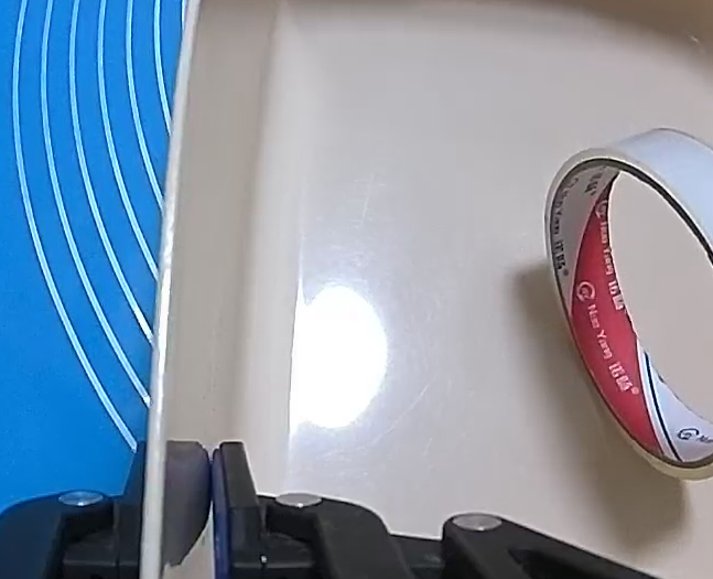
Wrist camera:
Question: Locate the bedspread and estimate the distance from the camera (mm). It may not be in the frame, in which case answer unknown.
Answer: unknown

Question: Locate the beige plastic bin and estimate the distance from the camera (mm). It may not be in the frame, in which case answer unknown.
Answer: (413, 75), 271 mm

